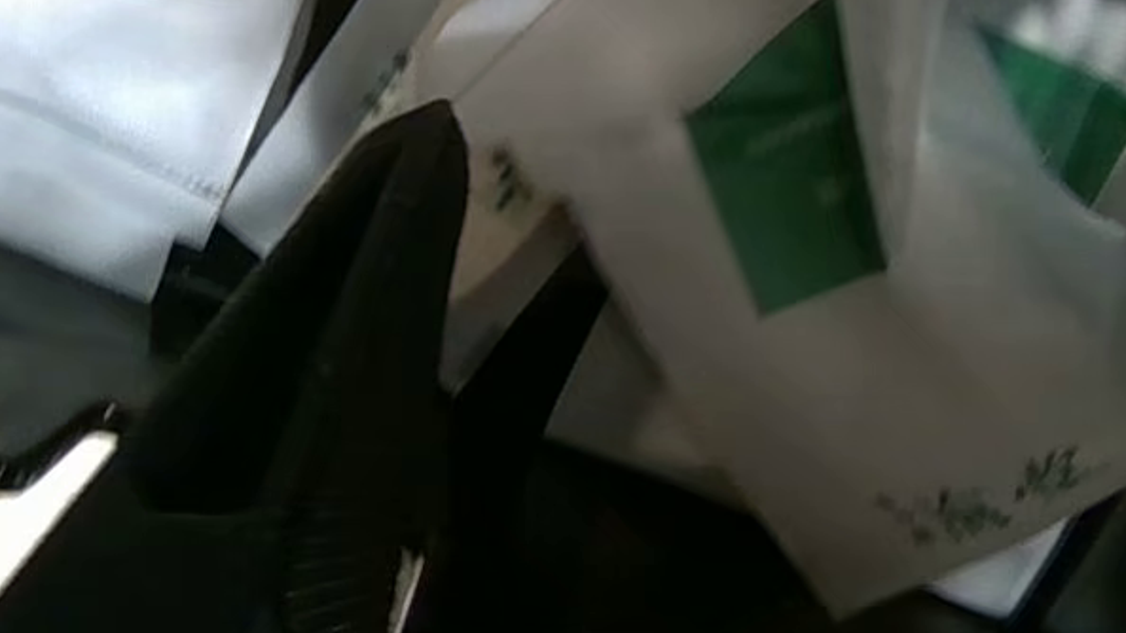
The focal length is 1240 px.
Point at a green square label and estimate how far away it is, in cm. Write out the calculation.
Location: (776, 124)
Opposite edges: (759, 52), (805, 298)
Size in pixels = √((805 - 759)² + (298 - 52)²) = 250 px
Actual size ≈ 2.9 cm
Depth = focal length · actual size / size in pixels = 1240 · 2.9 / 250 = 14.4 cm
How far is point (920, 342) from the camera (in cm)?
14.5
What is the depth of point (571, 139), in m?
0.15
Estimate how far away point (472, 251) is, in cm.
15.5
